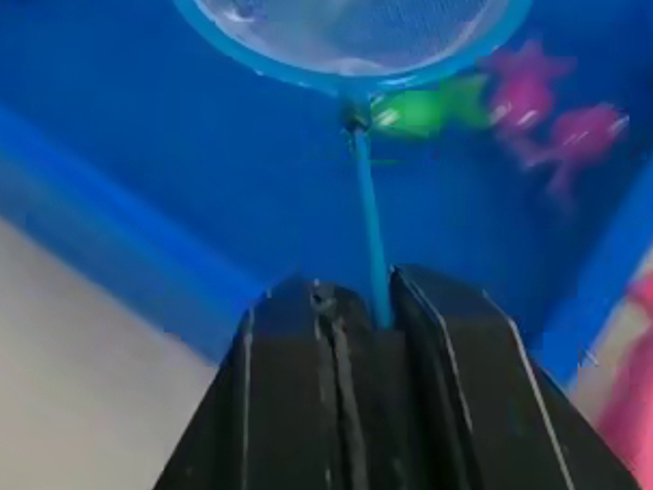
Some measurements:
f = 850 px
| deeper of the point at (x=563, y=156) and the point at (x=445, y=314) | The point at (x=563, y=156) |
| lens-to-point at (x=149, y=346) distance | 26.0 centimeters |
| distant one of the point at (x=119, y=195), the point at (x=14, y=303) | The point at (x=14, y=303) |
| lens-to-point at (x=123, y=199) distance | 20.0 centimeters |
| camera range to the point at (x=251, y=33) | 17.8 centimeters |
